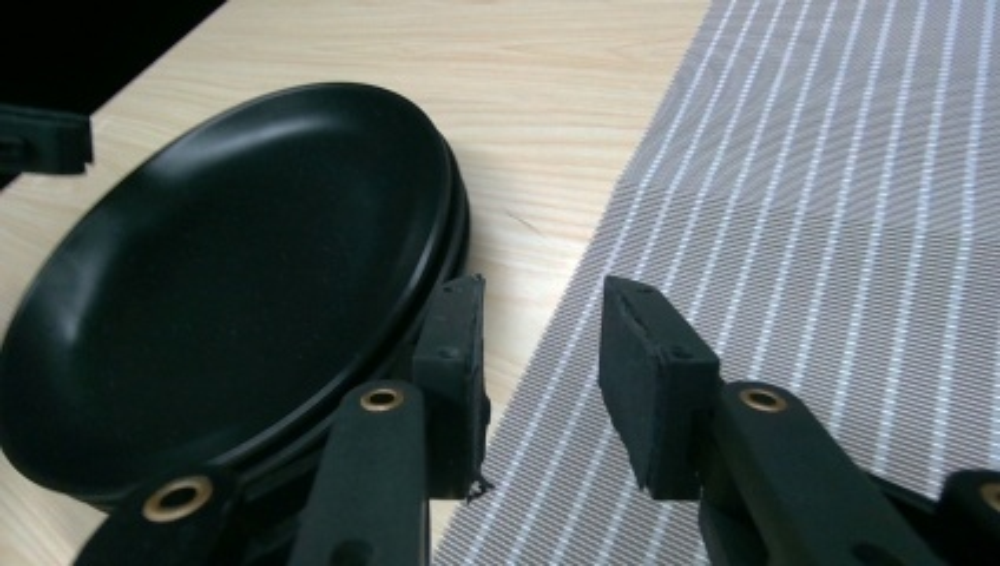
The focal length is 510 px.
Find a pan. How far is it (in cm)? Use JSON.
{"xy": [227, 293], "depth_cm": 24.6}
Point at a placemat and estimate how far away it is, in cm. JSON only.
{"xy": [803, 211], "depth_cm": 20.4}
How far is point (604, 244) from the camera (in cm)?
22.3
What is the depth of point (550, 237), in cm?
23.4
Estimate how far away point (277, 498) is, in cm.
6.3
